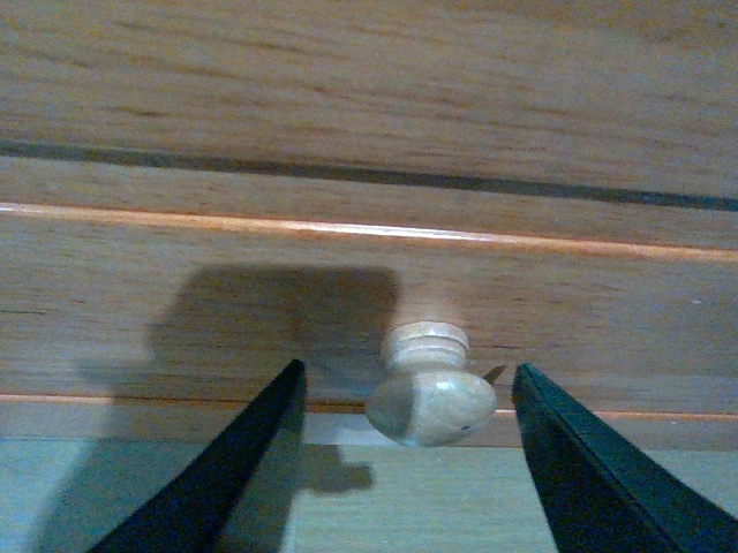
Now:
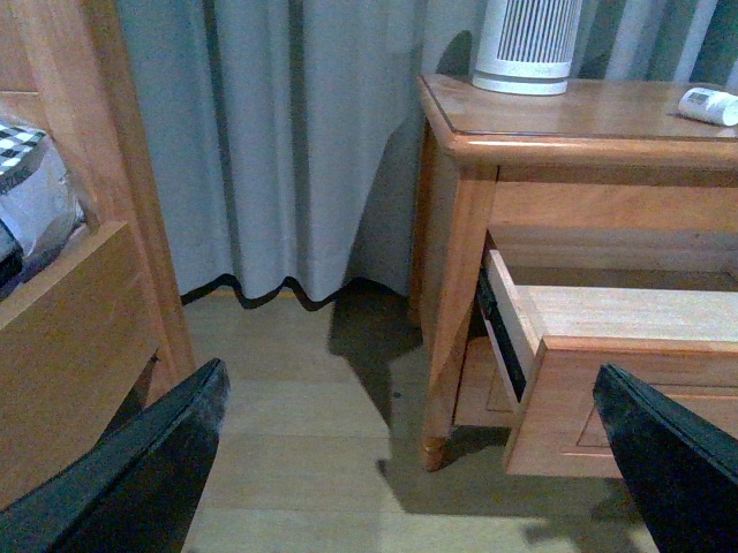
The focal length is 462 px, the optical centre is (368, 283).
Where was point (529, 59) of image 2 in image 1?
out of view
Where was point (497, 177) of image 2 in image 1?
out of view
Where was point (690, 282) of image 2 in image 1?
out of view
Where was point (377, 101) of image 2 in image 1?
out of view
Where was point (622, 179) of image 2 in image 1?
out of view
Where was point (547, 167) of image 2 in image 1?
out of view
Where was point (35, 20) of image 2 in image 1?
out of view
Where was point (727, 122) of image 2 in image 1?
out of view
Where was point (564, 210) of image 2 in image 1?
out of view
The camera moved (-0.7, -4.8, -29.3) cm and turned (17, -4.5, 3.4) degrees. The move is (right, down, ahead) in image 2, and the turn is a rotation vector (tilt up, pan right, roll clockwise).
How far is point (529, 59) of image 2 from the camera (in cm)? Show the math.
Match in image 1: out of view, so can't triangulate
Depth ≈ 57.1 cm
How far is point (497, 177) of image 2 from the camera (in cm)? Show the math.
Match in image 1: out of view, so can't triangulate
Depth ≈ 42.9 cm
